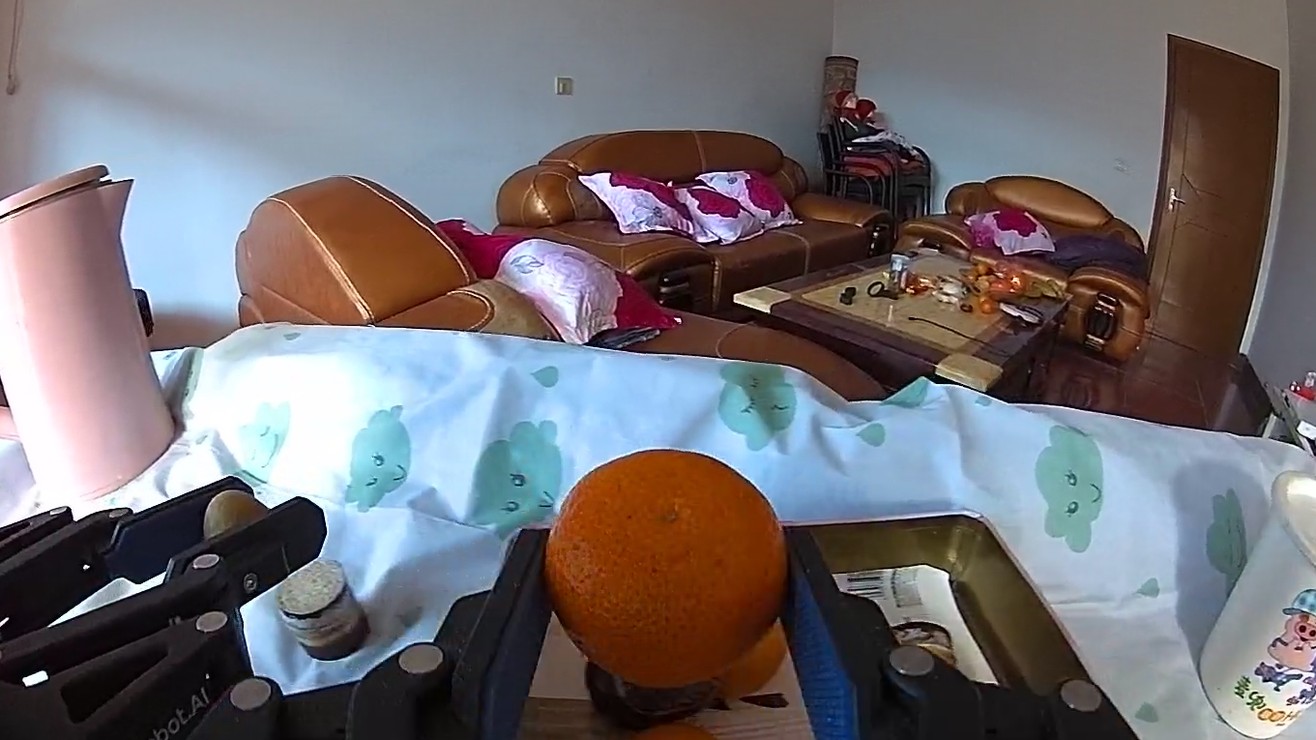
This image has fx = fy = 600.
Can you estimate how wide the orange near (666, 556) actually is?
4.2 cm
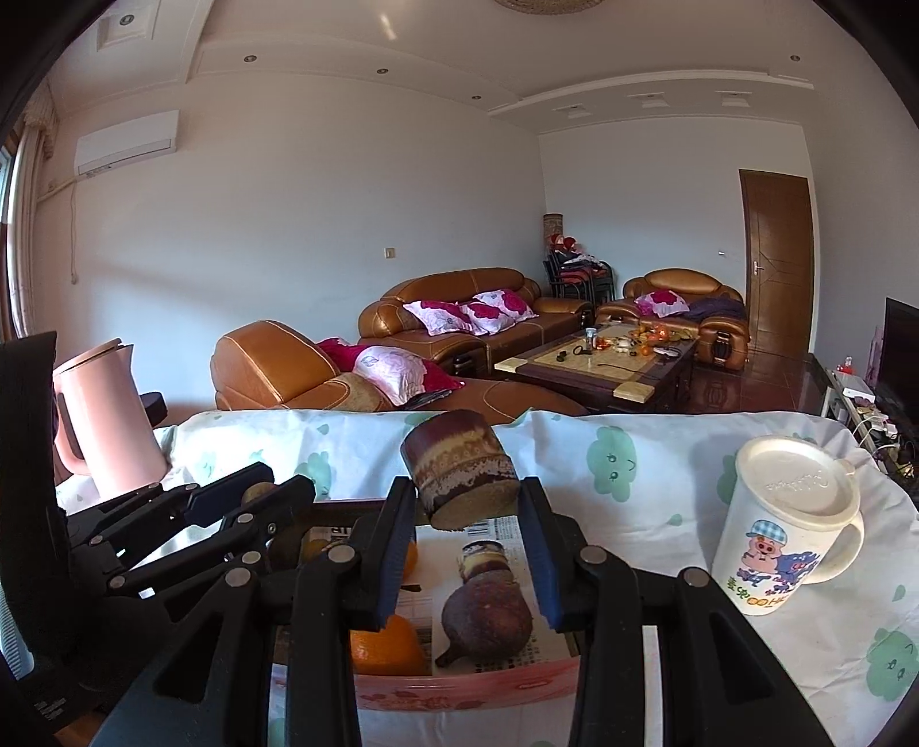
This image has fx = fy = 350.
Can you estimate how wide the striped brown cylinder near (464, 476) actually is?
3.0 cm
